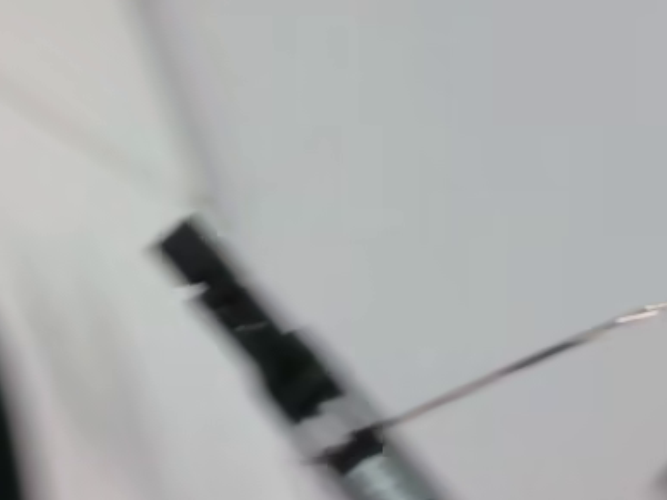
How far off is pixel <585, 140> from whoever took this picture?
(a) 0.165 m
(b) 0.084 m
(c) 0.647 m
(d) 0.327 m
c
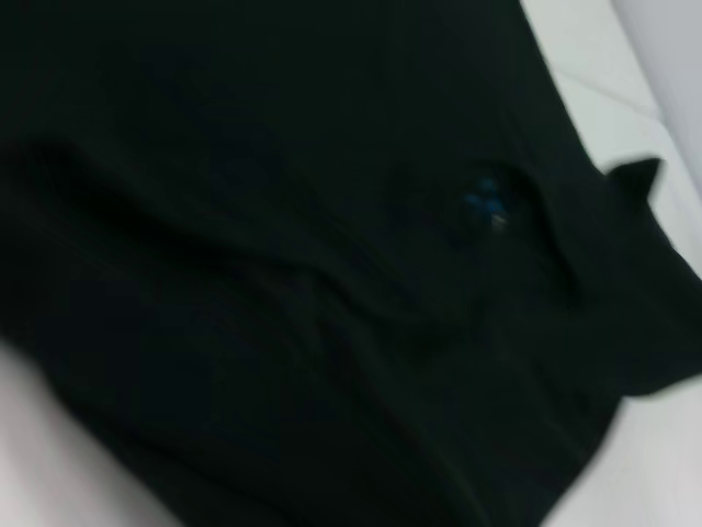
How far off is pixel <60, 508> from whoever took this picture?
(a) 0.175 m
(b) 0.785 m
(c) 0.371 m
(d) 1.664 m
a
